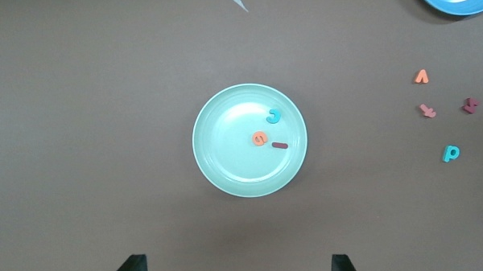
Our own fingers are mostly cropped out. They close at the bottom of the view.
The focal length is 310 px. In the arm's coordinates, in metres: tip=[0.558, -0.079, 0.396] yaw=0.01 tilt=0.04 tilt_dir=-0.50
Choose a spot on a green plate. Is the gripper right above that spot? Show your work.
Green plate: pixel (244, 168)
Where the gripper would land: (246, 154)
Gap right in the image: about -0.004 m
Gap up in the image: about -0.024 m
Image right, in the arm's axes = (cos(yaw), sin(yaw)) = (cos(0.01), sin(0.01)) = (1.000, 0.010)
Image up, in the arm's axes = (-sin(yaw), cos(yaw)) = (-0.010, 1.000)
Move = gap right * image right + gap up * image up = -0.004 * (1.000, 0.010) + (-0.024) * (-0.010, 1.000) = (-0.004, -0.024) m
Goal = tip + move = (0.558, -0.079) + (-0.004, -0.024) = (0.554, -0.103) m
Distance to move = sqrt((-0.004)^2 + (-0.024)^2) = 0.024 m
Lined up (within 0.02 m)? 0.024 >= 0.02, so no
